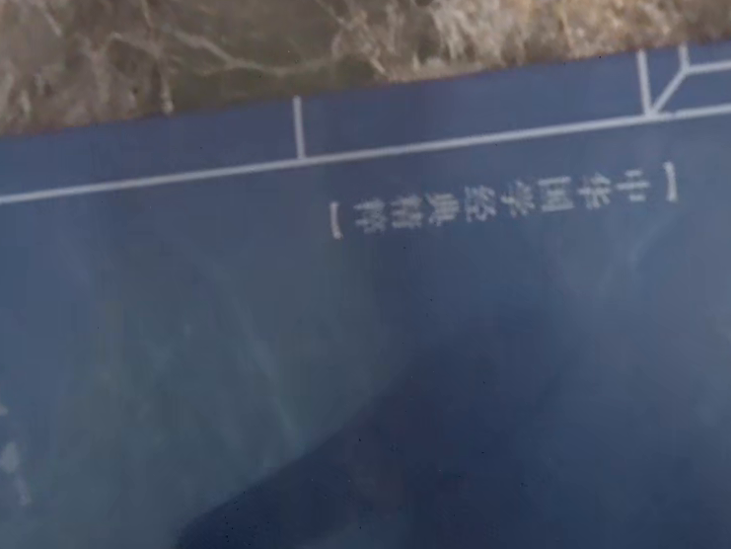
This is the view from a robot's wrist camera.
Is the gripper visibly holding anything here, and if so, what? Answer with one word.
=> Nothing
How far from point (x=411, y=30) is the dark blue paperback book at pixel (x=168, y=375)?
=> approx. 2.4 inches
I need to know which of point (x=630, y=252) and point (x=145, y=486) is farther from the camera.
=> point (x=145, y=486)
I wonder if point (x=726, y=295) is further away from the camera than point (x=268, y=417). True or false?
=> false
What depth would a depth sensor at the camera report for the dark blue paperback book at pixel (x=168, y=375)?
=> approx. 4.3 inches
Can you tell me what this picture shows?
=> It shows a close-up of a blue cover with white lines and upside-down Chinese characters in brackets, with a dark shadow across it and a brown veined surface behind.
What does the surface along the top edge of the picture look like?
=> It is a brownish, marble-like surface with pale veins running through it.
